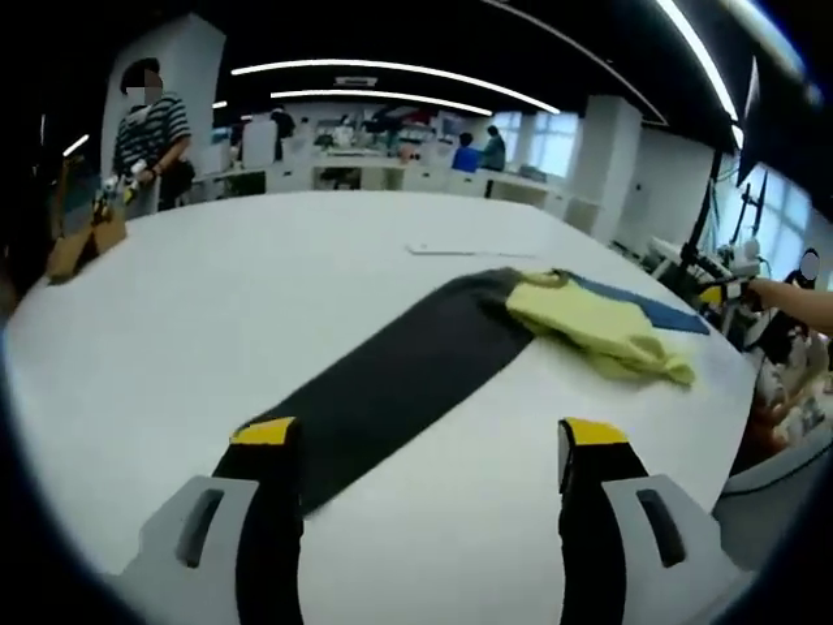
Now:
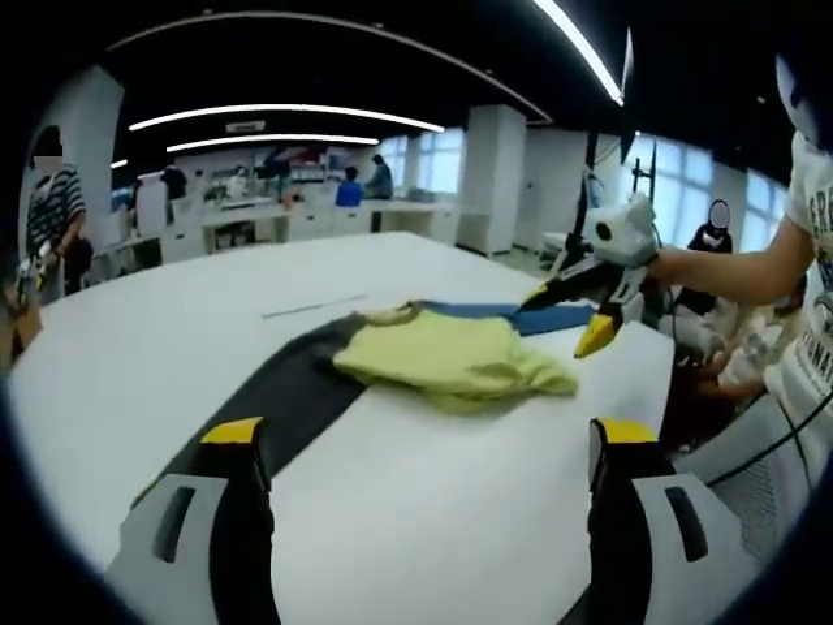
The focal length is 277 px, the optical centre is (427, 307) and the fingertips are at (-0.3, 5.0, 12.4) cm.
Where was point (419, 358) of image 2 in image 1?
[583, 320]
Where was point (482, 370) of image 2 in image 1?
[637, 341]
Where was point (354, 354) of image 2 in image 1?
[525, 303]
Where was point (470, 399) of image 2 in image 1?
[625, 366]
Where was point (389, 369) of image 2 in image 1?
[564, 322]
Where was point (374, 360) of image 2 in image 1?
[547, 311]
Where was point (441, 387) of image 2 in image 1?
[608, 348]
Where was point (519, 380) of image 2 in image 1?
[659, 360]
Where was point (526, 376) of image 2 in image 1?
[665, 358]
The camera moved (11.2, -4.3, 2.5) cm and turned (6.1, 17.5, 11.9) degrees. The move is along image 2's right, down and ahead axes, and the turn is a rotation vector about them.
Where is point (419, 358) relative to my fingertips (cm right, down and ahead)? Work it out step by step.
Match in image 1: (583, 320)
Lens distortion: too large to triangulate
Estimated depth ≈ 33.8 cm
Right of the camera = (x − centre x) × depth ÷ focal length = (419 − 427) × 33.8 ÷ 277 = -1.0 cm
Down from the camera = (y − centre y) × depth ÷ focal length = (358 − 307) × 33.8 ÷ 277 = 6.2 cm
Offset = (right, down, depth) − fingertips = (-1.0, 6.2, 33.8) − (-0.3, 5.0, 12.4) = (-0.7, 1.2, 21.4) cm
Between the fingers? no
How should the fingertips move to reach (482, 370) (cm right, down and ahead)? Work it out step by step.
Match in image 1: (637, 341)
Lens distortion: too large to triangulate
Estimated depth ≈ 29.9 cm
Right of the camera ≈ 6.1 cm
Down from the camera ≈ 7.0 cm
Offset = (right, down, depth) − fingertips = (6.1, 7.0, 29.9) − (-0.3, 5.0, 12.4) = (6.4, 2.0, 17.5) cm
Between the fingers? no
